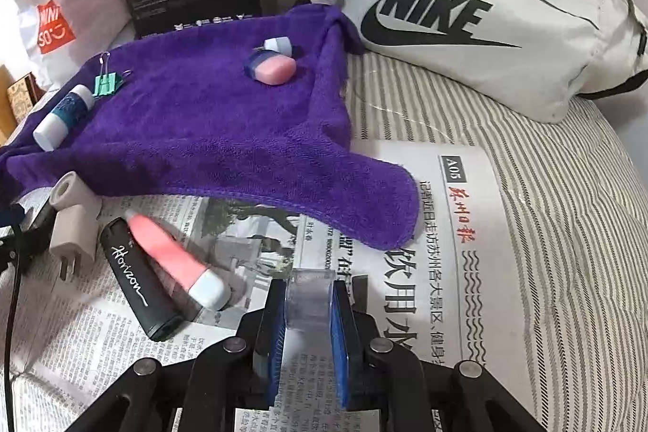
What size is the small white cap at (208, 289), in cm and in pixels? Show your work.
Physical span: about 1.7 cm
Edge pixels: (196, 279), (225, 304)
Apparent span = sqrt((225 - 196)^2 + (304 - 279)^2) = 38 px
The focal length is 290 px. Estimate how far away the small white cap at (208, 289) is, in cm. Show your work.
Depth = focal length * physical span / apparent span = 290 * 1.7 / 38 = 13.0 cm
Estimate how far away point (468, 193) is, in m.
0.148
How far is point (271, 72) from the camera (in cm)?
21.3
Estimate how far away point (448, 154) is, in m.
0.164
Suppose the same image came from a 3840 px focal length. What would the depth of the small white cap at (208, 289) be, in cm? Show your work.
Depth = focal length * physical span / apparent span = 3840 * 1.7 / 38 = 171.8 cm
